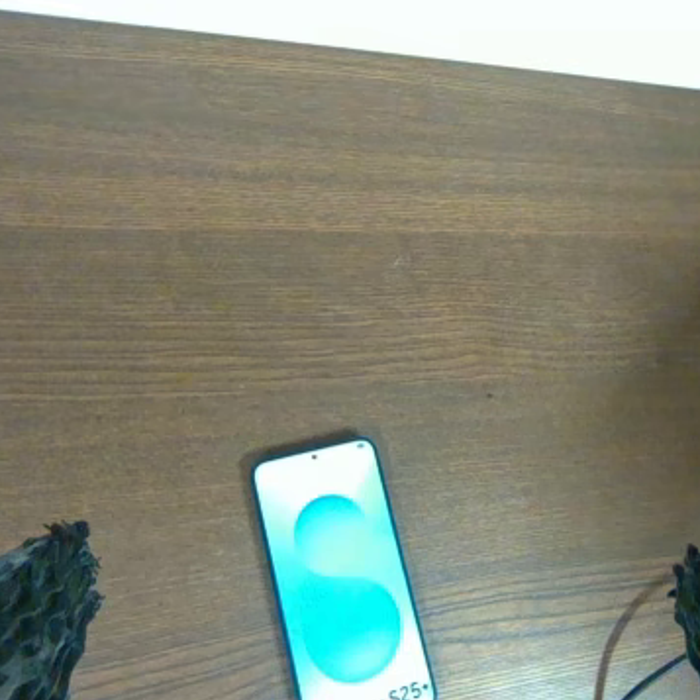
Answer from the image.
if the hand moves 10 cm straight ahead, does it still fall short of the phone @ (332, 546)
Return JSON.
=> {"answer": true}
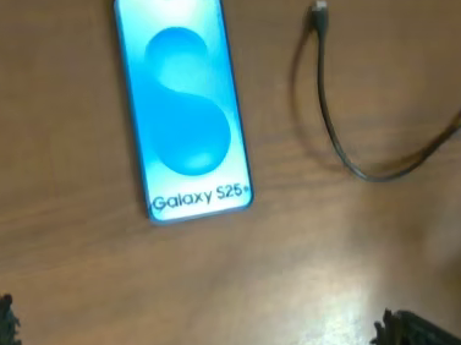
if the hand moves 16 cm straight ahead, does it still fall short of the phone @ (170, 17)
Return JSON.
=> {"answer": true}
